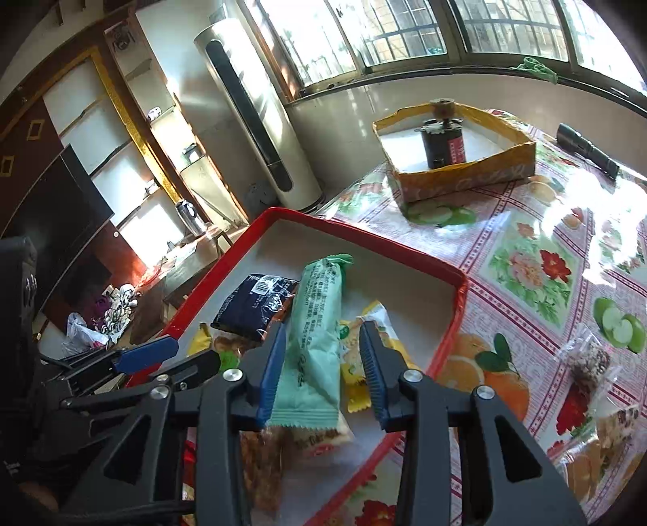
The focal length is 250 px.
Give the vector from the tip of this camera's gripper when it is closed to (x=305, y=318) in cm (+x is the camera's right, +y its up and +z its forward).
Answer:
(-1.1, 0.4, 2.4)

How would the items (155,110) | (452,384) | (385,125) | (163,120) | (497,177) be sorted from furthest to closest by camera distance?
(163,120), (155,110), (385,125), (497,177), (452,384)

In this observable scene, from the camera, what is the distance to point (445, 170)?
0.700ft

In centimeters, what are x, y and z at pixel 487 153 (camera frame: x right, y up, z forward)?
(23.4, 16.0, 26.6)

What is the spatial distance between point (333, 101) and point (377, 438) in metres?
1.76

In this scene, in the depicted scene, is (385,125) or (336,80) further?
(336,80)

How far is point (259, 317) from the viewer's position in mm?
181

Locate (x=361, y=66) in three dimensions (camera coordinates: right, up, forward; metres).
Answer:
(0.250, 1.225, 1.145)

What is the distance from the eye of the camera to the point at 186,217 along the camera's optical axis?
1561mm

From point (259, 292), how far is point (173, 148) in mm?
1832

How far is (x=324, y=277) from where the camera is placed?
17.4 cm

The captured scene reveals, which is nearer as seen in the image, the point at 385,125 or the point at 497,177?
the point at 497,177

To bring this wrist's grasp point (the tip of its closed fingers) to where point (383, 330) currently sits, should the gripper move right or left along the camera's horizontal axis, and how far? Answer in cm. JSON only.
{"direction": "right", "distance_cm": 3.8}

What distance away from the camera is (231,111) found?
154.4cm

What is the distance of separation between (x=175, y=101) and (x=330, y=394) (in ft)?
6.52

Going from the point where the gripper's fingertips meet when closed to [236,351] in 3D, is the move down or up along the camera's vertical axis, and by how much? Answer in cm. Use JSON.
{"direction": "down", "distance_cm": 2.9}

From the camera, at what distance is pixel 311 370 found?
128 mm

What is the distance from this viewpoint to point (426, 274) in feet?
0.55

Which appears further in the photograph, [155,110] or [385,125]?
[155,110]

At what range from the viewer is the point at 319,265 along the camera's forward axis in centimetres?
18.9

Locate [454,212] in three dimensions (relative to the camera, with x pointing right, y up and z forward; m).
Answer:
(0.134, 0.055, 0.219)

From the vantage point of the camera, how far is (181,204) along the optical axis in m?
1.53

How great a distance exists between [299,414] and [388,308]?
3.69 inches

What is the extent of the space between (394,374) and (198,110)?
2024 millimetres

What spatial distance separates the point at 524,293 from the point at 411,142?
328mm

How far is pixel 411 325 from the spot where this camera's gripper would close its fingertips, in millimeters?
65

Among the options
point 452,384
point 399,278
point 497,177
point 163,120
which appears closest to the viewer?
point 452,384
